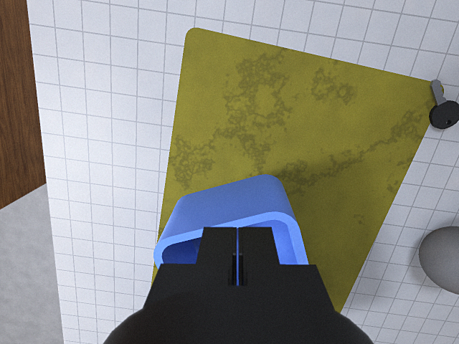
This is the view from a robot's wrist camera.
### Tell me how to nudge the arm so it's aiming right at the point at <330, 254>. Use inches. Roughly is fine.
To face the point at <330, 254> head-on, the hand should translate 4in right and 4in down.

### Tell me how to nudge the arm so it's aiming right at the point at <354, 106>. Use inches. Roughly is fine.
To face the point at <354, 106> head-on, the hand should translate 4in right and 2in up.

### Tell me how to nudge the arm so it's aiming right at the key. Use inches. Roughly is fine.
To face the key head-on, the hand should translate 6in right and 2in up.

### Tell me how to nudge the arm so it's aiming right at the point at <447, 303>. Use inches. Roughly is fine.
To face the point at <447, 303> head-on, the hand should translate 9in right and 6in down.

